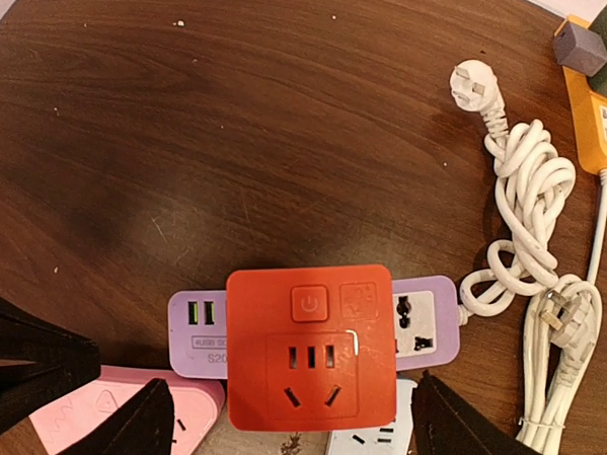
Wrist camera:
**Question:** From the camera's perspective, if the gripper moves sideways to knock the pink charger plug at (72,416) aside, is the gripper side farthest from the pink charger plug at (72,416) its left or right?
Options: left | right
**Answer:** right

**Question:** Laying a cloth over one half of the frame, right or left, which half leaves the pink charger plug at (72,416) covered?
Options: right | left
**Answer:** left

